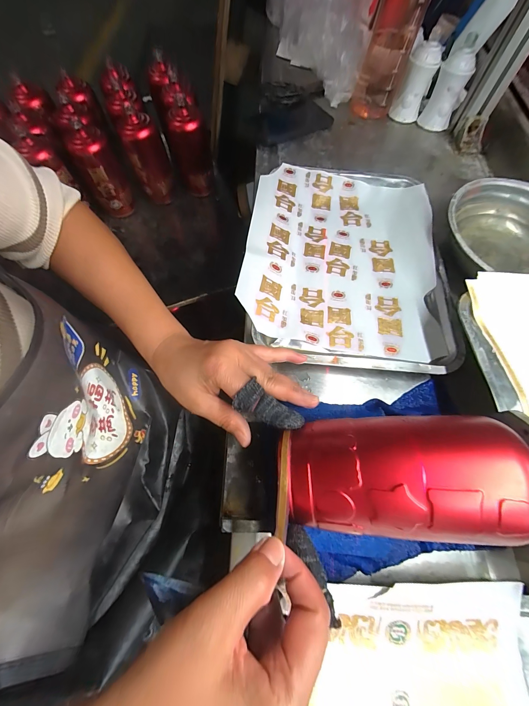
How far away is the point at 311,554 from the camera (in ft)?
0.594

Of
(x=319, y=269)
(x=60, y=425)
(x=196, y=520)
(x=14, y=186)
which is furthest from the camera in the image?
(x=319, y=269)

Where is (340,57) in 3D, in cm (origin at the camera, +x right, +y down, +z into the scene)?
(13.6, -53.3, 48.6)

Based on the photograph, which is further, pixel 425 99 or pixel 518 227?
pixel 425 99

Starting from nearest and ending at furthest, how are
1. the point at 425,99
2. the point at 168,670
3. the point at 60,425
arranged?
1. the point at 168,670
2. the point at 60,425
3. the point at 425,99

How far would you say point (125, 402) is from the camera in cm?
28.7

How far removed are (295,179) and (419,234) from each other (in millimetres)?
213

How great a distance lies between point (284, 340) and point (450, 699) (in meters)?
0.336

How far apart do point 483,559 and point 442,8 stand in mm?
1187

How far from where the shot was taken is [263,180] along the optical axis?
1.410 ft

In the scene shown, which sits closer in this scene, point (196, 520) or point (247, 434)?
point (247, 434)

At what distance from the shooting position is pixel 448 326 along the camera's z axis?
0.339 meters

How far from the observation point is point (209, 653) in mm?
123

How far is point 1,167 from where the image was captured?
233 millimetres

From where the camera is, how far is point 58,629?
0.142 m

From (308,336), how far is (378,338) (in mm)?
93

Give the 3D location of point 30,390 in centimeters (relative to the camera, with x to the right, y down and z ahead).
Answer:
(-13.0, 2.1, 15.0)

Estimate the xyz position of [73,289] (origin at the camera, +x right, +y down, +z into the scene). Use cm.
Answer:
(-19.2, -6.3, 27.1)

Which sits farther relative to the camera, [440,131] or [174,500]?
[440,131]

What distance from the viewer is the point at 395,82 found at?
50.9cm

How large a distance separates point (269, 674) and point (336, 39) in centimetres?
83.2

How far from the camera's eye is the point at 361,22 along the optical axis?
1.700ft

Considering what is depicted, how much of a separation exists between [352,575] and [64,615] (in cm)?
22.3
